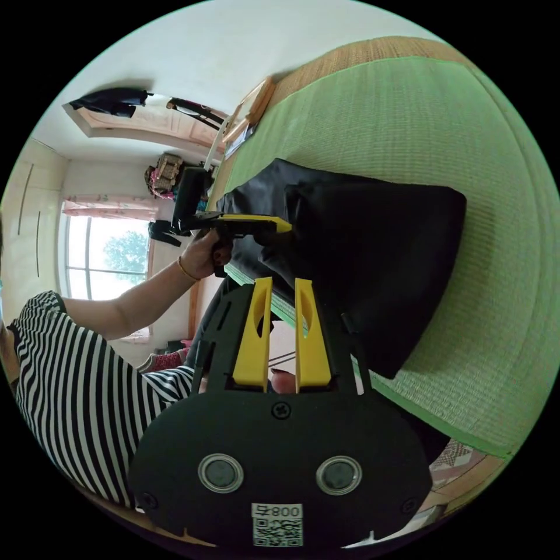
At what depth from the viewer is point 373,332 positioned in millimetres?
164

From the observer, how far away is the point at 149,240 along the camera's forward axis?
2.196 metres

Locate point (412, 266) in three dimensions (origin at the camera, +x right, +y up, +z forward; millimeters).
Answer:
(128, 19, 130)

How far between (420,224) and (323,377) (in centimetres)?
16.5

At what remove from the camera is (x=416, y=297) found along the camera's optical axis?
0.127 meters

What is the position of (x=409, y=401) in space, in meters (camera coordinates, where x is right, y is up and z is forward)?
(0.146, -0.130, 0.123)

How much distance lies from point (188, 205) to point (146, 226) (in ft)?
9.903

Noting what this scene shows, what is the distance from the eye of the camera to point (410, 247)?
5.10 inches

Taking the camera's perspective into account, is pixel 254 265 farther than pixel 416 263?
Yes

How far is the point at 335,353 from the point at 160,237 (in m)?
3.034

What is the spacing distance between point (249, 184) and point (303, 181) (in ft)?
0.767

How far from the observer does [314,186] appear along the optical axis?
8.73 inches

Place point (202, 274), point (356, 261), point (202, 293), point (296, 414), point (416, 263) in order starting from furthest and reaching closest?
point (202, 293)
point (202, 274)
point (356, 261)
point (416, 263)
point (296, 414)

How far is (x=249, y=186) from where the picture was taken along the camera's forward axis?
0.411 metres

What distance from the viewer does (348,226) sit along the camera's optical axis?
0.613 feet

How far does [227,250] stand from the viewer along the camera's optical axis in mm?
249

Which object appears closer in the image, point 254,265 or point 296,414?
point 296,414

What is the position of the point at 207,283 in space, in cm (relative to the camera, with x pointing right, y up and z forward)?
(-122.3, 4.6, 252.5)

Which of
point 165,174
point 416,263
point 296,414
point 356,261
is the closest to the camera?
point 296,414

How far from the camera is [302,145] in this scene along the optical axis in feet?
0.930

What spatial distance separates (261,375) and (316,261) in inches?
7.70

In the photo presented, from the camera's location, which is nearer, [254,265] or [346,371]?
[346,371]

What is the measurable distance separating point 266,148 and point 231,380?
57.5 centimetres
